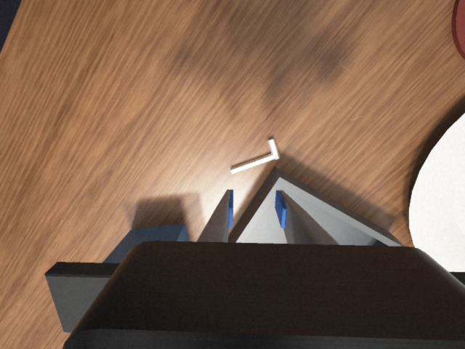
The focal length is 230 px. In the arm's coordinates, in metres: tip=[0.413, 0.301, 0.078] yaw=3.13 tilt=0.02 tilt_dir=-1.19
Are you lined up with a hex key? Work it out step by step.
Hex key: pixel (259, 160)
Where the gripper would land: (250, 166)
Error right in the picture ≈ 0.009 m
Error up in the picture ≈ 0.006 m
Picture right, in the arm's axes = (cos(yaw), sin(yaw)) = (cos(3.13), sin(3.13)) = (-1.000, 0.012)
Picture up, in the arm's axes = (-sin(yaw), cos(yaw)) = (-0.012, -1.000)
Move = error right × picture right + error up × picture up = 0.009 × (-1.000, 0.012) + 0.006 × (-0.012, -1.000) = (-0.009, -0.006) m
New position = tip + move = (0.413, 0.301) + (-0.009, -0.006) = (0.404, 0.295) m
Length of the move = √((-0.009)² + (-0.006)²) = 0.011 m
Lined up (within 0.02 m)? 0.011 < 0.02, so yes
